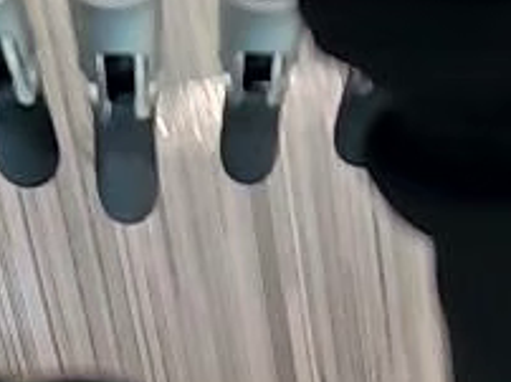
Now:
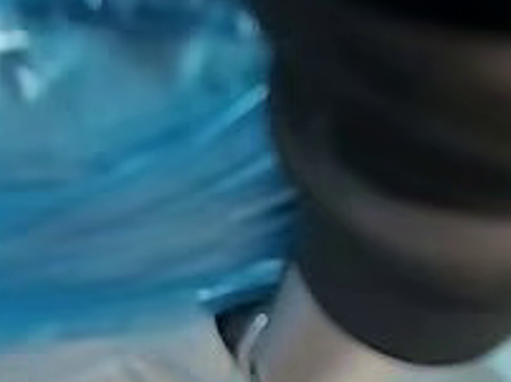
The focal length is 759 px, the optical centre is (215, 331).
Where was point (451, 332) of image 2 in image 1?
on the gripper
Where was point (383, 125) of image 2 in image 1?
on the gripper
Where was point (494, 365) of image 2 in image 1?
out of view
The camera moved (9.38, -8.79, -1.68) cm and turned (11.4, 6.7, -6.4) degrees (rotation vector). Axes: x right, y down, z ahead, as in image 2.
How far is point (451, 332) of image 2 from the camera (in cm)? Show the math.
Same point in image 1: it moves with the camera, so can't triangulate
Depth ≈ 8.1 cm
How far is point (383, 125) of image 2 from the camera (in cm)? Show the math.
Same point in image 1: it moves with the camera, so can't triangulate
Depth ≈ 6.1 cm
